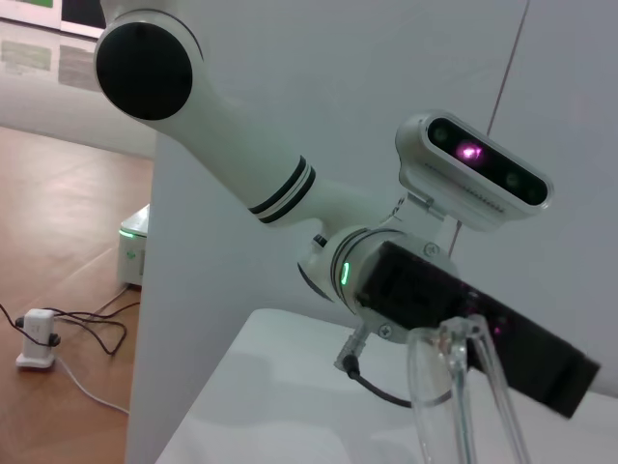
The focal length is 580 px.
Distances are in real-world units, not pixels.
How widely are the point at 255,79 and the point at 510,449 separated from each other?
1.589 feet

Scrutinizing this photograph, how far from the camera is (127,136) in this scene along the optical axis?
12.194 feet

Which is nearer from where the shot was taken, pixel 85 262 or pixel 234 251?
pixel 234 251

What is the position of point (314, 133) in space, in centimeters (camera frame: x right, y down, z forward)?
(-0.2, -12.0, 70.5)

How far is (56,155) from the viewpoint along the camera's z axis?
333.8 centimetres

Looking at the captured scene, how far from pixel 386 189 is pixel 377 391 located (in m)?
0.241

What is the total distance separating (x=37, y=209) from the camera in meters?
2.640

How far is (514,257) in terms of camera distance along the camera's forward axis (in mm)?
716

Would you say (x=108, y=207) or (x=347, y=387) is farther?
(x=108, y=207)

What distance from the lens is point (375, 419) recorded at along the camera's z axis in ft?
1.917

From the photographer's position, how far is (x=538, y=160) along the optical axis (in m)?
0.673

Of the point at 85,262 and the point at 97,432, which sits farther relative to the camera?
the point at 85,262

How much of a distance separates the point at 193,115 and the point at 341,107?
38.5 centimetres

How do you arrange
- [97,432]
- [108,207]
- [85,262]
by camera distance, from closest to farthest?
[97,432]
[85,262]
[108,207]

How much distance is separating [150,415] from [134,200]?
7.385 feet

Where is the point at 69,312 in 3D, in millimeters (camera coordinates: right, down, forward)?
(-812, 261, 1941)

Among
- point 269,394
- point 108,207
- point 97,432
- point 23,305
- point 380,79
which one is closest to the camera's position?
point 269,394

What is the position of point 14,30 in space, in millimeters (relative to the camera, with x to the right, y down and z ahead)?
(-2508, -1693, 4917)

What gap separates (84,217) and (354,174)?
2.241m

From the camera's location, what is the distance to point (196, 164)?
0.724 metres

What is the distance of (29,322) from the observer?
5.337ft

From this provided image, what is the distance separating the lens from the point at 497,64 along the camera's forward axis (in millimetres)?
647

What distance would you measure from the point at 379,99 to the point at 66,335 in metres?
1.502
